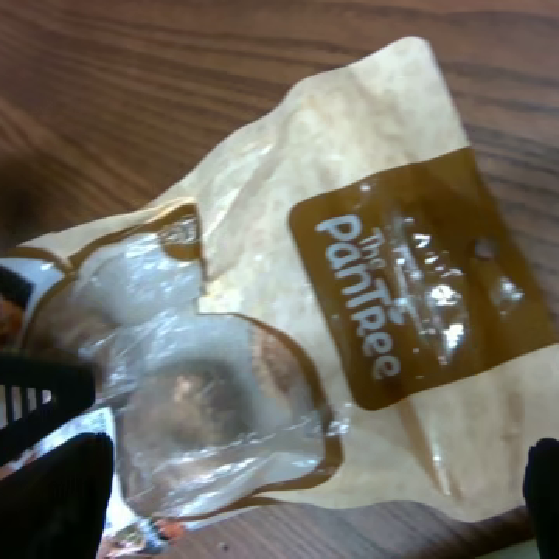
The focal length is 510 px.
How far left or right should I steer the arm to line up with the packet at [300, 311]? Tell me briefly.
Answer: For the packet at [300, 311]: 0.8 cm left.
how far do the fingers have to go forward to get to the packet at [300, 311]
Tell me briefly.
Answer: Looks like 8.2 cm.
